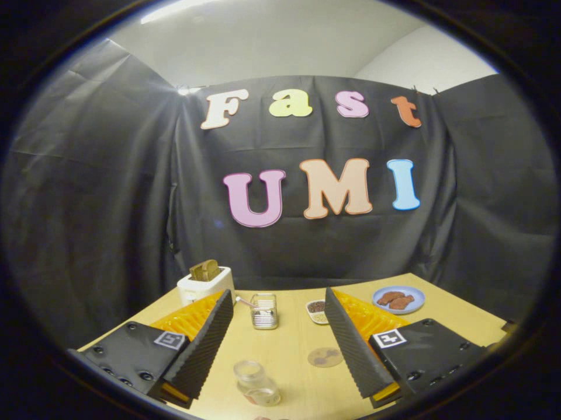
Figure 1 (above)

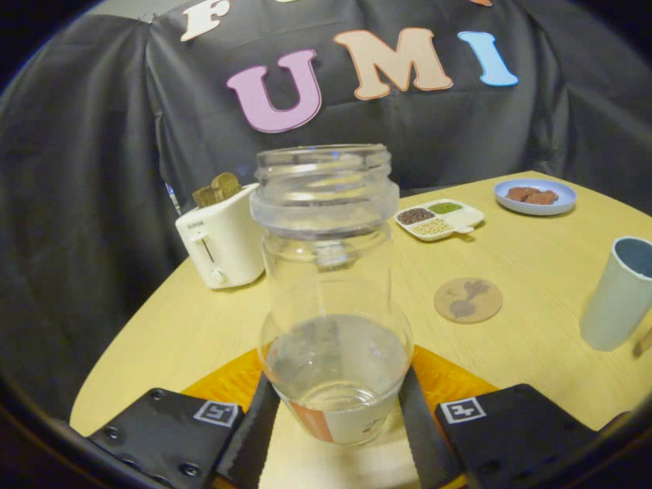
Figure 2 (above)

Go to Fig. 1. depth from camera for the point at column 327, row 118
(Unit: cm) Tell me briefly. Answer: Approximately 93.6 centimeters.
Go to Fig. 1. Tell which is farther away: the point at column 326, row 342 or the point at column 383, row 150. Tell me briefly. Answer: The point at column 383, row 150, I'd say.
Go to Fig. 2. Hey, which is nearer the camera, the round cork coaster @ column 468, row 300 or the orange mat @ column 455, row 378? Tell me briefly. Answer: Going with the orange mat.
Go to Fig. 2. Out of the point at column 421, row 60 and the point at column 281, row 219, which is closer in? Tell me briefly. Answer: The point at column 281, row 219.
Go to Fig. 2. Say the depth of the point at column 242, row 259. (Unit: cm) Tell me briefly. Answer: Approximately 41.1 centimeters.
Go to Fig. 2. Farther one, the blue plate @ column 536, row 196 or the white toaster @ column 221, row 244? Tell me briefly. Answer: the blue plate
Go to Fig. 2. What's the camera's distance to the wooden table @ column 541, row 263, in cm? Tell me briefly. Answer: Maybe 30.6 centimeters.
